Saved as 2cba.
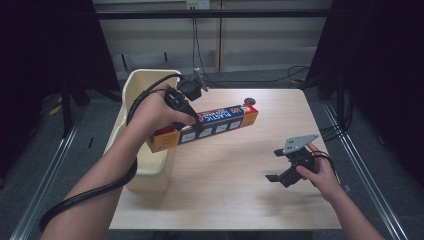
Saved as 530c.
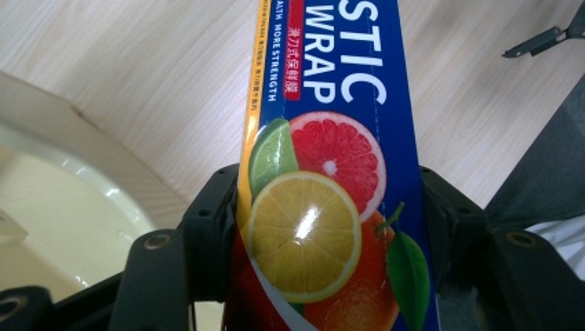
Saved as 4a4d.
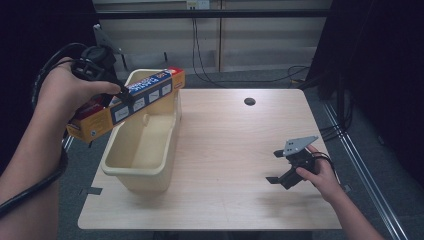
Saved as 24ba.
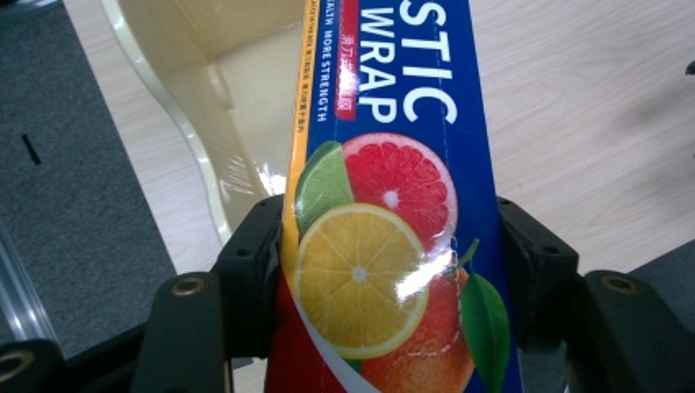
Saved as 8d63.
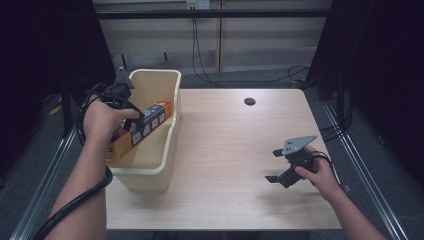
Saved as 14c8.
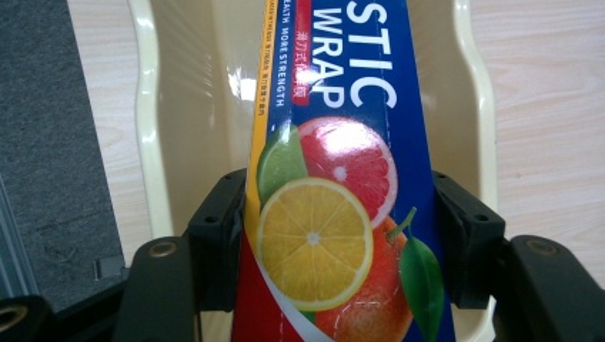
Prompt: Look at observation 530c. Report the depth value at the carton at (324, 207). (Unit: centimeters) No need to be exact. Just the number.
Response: 8

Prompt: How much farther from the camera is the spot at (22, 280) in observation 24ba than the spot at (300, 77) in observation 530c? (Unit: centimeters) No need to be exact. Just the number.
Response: 92

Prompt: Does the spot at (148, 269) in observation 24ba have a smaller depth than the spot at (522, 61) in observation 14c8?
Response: no

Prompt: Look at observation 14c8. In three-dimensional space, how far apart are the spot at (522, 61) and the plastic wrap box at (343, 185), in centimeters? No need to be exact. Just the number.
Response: 33

